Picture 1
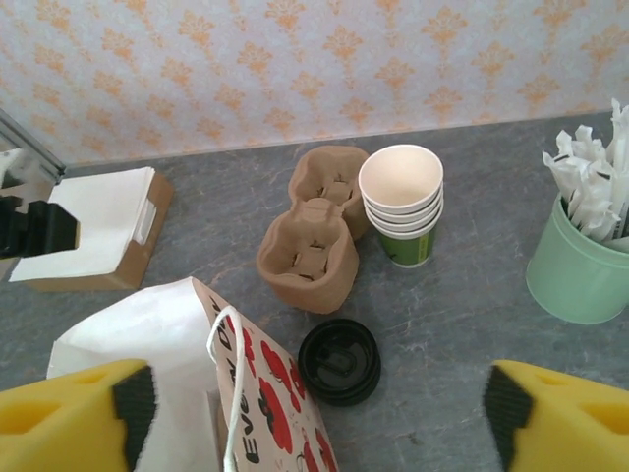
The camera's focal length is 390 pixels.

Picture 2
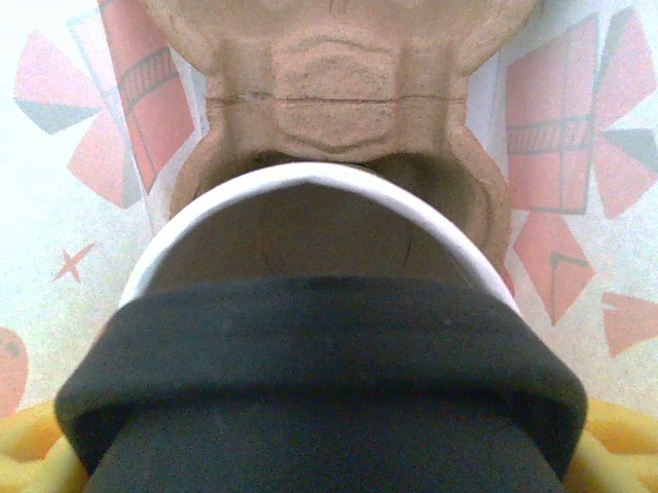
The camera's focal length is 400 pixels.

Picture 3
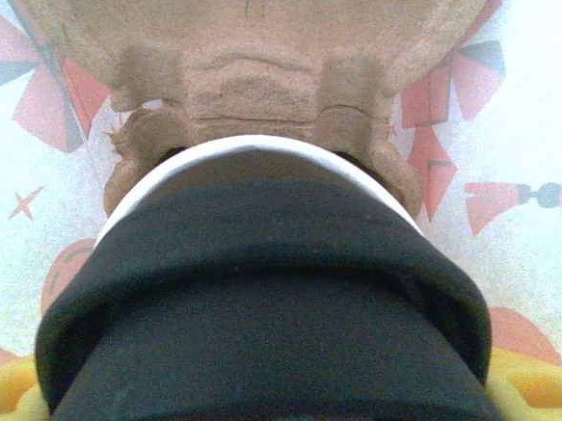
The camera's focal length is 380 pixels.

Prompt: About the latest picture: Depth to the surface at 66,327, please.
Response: 6.1cm

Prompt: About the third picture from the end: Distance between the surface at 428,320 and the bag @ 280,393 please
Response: 22.8cm

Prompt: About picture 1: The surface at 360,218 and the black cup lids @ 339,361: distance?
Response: 17.3cm

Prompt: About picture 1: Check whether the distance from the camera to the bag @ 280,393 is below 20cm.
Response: No

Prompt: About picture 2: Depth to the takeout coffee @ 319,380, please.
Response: 5.3cm

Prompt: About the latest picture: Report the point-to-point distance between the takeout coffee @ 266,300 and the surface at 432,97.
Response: 13.8cm

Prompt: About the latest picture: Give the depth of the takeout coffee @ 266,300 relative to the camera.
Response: 5.9cm

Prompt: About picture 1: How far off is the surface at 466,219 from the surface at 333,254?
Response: 22.2cm

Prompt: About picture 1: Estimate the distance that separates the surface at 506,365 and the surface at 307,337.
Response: 38.0cm

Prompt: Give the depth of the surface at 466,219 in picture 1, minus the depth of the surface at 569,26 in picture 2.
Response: 40.0cm

